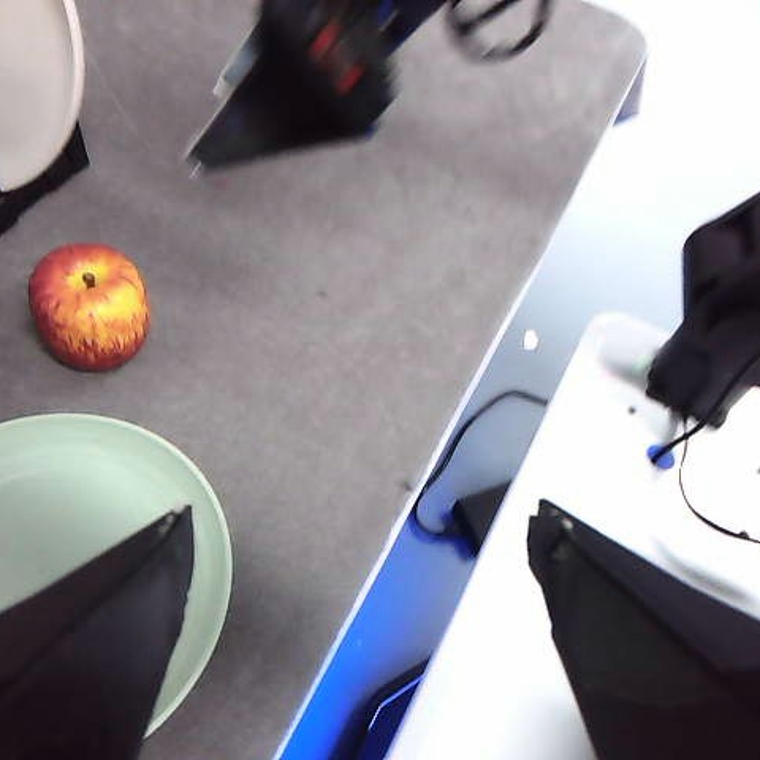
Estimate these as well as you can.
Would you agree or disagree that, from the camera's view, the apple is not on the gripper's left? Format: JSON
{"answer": "disagree"}
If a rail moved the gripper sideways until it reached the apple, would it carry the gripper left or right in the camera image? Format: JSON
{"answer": "left"}
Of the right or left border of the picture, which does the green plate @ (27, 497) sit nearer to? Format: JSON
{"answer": "left"}
